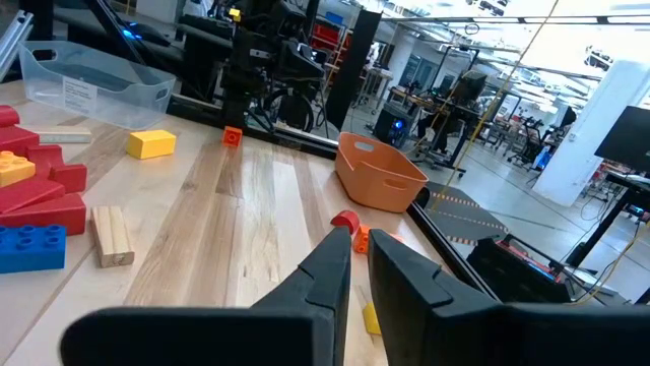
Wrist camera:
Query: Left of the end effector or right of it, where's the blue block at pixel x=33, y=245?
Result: Left.
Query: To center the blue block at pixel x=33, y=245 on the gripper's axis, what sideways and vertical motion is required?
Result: Left: 24.1 centimeters, down: 7.7 centimeters.
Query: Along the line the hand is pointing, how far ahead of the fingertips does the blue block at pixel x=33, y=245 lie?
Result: Approximately 12.5 centimeters.
